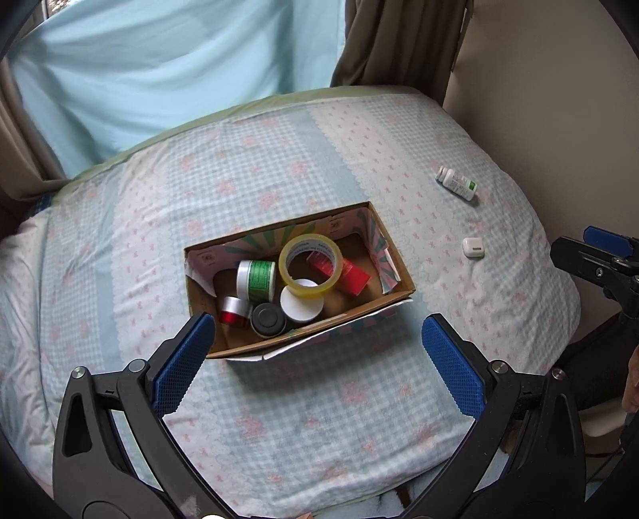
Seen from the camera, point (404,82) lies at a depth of 82.1 cm.
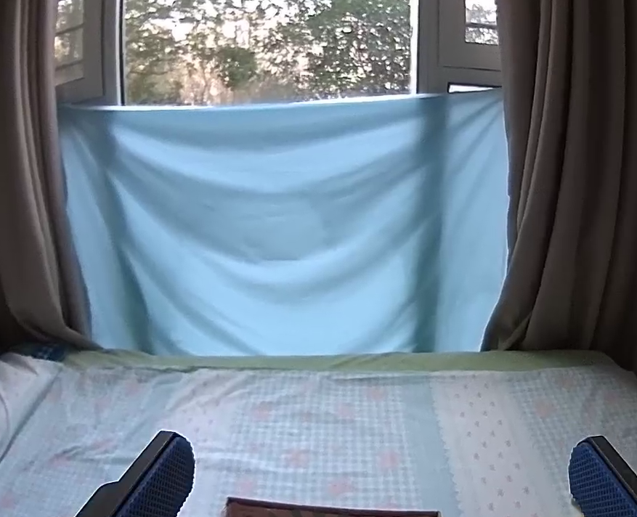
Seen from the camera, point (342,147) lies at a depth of 113.7 cm.
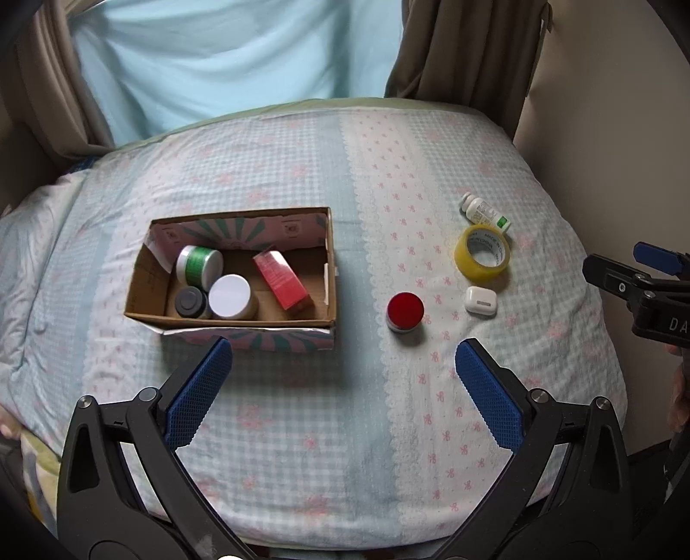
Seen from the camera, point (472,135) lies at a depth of 62.0 cm.
